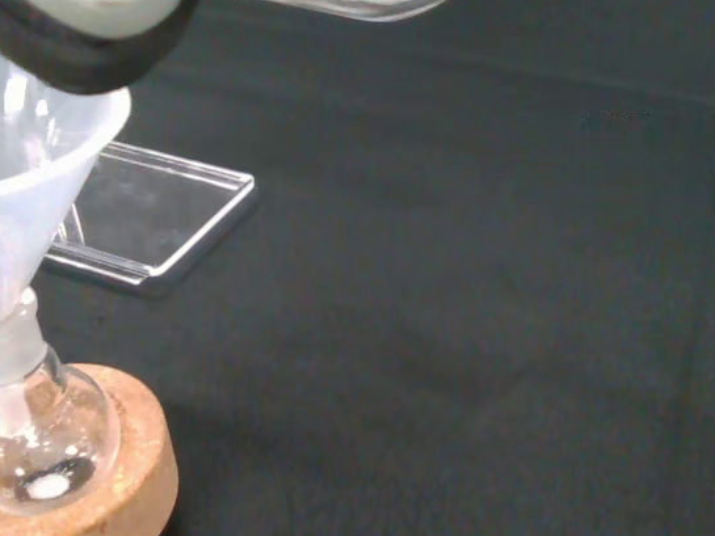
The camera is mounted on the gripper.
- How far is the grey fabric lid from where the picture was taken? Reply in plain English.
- The camera can't see the grey fabric lid from here.
